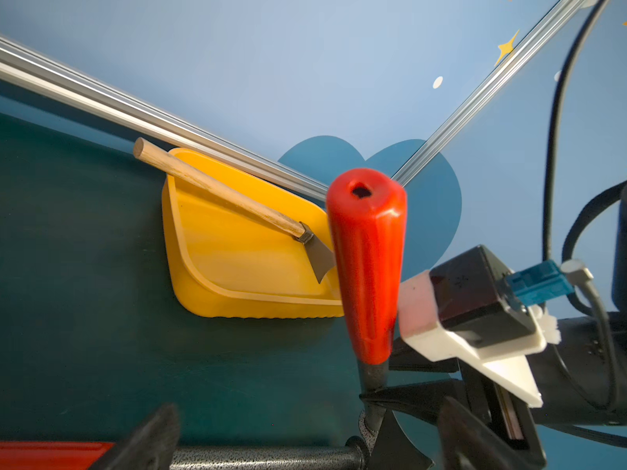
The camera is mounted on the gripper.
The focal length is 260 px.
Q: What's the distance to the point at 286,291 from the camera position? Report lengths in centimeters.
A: That's 42.4 cm.
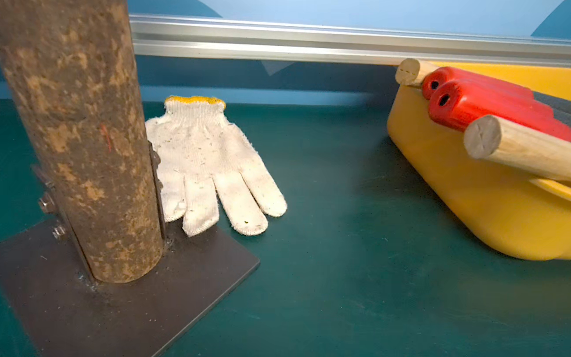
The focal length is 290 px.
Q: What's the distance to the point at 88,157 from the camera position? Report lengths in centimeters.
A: That's 11.5 cm.
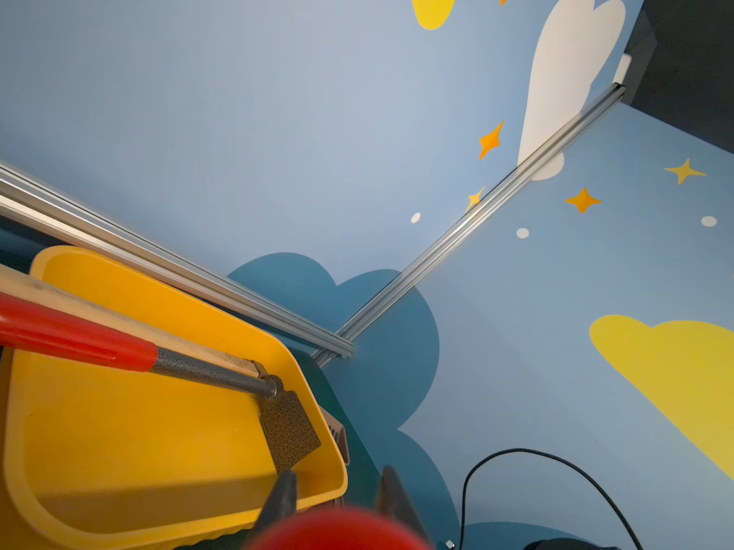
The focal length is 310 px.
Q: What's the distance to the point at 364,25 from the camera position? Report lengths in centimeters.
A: That's 35.8 cm.
